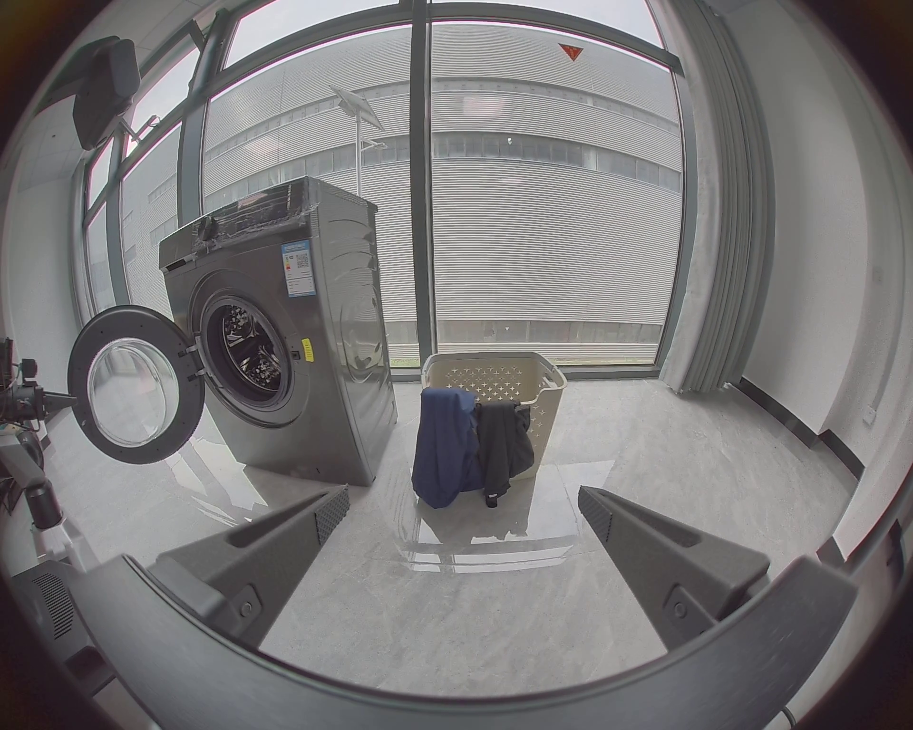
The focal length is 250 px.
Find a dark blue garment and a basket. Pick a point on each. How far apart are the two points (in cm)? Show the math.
Dark blue garment: pixel (445, 470), depth ≈ 59.2 cm
Basket: pixel (528, 379), depth ≈ 82.4 cm
Gap across the image ≈ 34.7 cm
Depth gap = 82.4 − 59.2 = 23.2 cm
Straight-line distance = √(gap across the image² + depth gap²) = √(34.7² + 23.2²) = 41.7 cm
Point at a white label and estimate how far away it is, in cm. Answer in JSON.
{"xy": [296, 254], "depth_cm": 40.8}
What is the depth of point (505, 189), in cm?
99.9
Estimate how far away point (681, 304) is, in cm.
112.7
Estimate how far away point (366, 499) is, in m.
0.670
